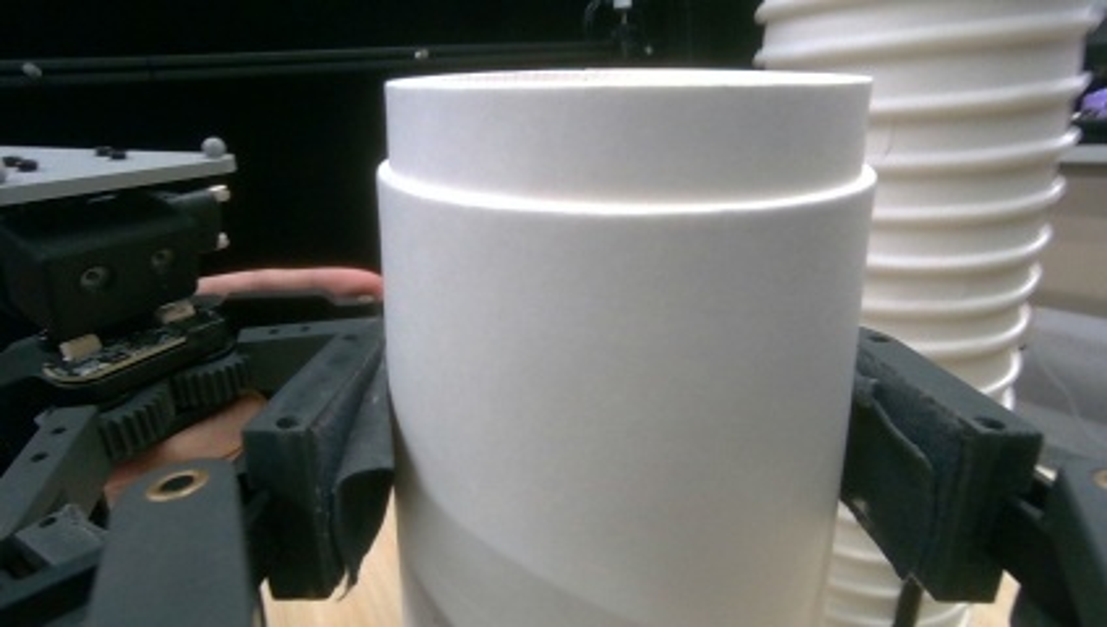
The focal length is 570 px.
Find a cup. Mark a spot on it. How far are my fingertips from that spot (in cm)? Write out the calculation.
Where the fingertips would meet: pixel (597, 346), depth ≈ 11.2 cm
Cup: pixel (627, 364), depth ≈ 5.6 cm
Forward = object depth - fingertip depth = 5.6 - 11.2 = -5.6 cm
Right of the fingertips ≈ -0.1 cm
Down from the fingertips ≈ -0.2 cm
Total distance = √(forward² + right² + down²) = √((-5.6)² + (-0.1)² + (-0.2)²) = 5.6 cm
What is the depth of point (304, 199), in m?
1.149
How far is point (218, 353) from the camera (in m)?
0.179
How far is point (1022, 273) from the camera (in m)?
0.164
